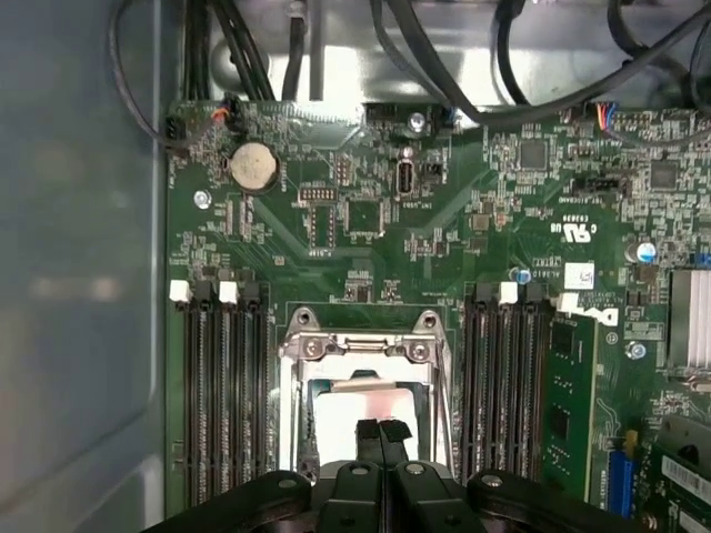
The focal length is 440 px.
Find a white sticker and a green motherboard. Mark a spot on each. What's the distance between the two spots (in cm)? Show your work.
White sticker: pixel (580, 275), depth ≈ 19.5 cm
Green motherboard: pixel (334, 178), depth ≈ 19.6 cm
Difference in the image plane ≈ 11.7 cm
Depth difference = 19.6 - 19.5 = 0.1 cm
Total distance = √(difference in the image plane² + depth difference²) = √(11.7² + 0.1²) = 11.7 cm
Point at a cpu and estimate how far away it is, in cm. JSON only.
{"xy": [354, 402], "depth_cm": 18.5}
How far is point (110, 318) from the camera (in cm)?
16.0
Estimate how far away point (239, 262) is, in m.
0.197
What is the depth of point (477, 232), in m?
0.195
